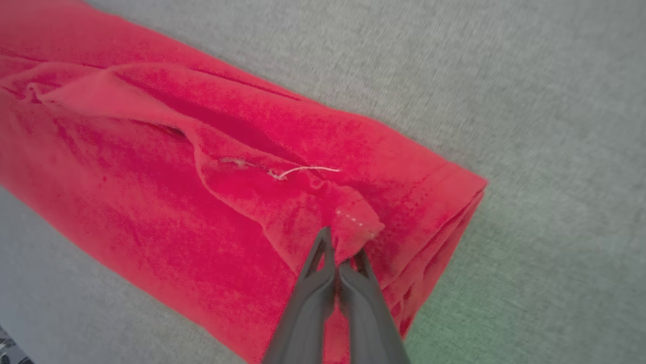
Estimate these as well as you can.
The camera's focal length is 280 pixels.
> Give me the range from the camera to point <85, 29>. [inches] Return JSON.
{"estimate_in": 7.5}
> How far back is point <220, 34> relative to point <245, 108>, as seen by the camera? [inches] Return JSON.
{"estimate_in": 1.2}
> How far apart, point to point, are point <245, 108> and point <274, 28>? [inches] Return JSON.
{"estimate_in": 2.3}
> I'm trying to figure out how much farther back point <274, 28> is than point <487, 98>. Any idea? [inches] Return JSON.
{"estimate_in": 1.4}
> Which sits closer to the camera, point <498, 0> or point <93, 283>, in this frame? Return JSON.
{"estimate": "point <498, 0>"}
